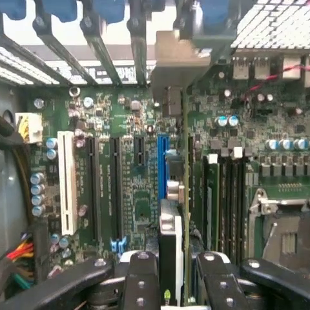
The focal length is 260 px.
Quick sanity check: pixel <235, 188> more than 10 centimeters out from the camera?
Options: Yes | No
Yes
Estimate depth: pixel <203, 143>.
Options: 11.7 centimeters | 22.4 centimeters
22.4 centimeters
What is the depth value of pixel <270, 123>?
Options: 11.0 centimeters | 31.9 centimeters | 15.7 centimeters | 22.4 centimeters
22.4 centimeters
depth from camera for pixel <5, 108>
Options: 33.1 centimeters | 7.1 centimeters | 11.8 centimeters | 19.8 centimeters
19.8 centimeters
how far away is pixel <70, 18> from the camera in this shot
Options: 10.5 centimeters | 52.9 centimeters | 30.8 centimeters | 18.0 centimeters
10.5 centimeters
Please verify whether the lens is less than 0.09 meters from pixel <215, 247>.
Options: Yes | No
No
